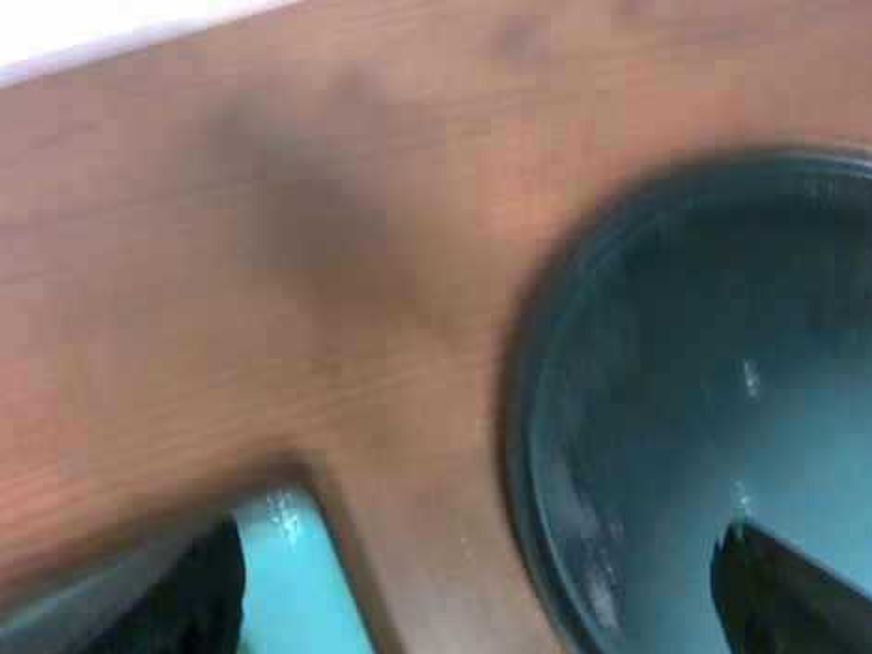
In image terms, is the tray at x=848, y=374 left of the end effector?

no

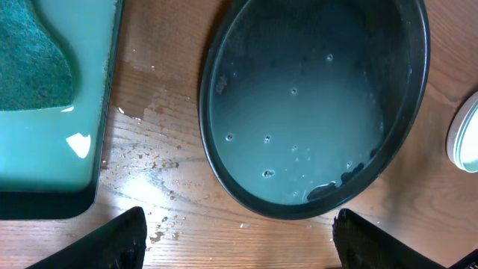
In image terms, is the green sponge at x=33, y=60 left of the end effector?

yes

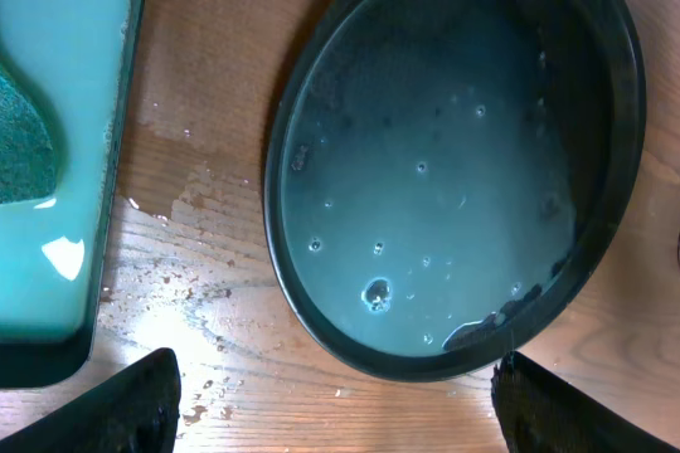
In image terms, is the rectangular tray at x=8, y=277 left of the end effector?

yes

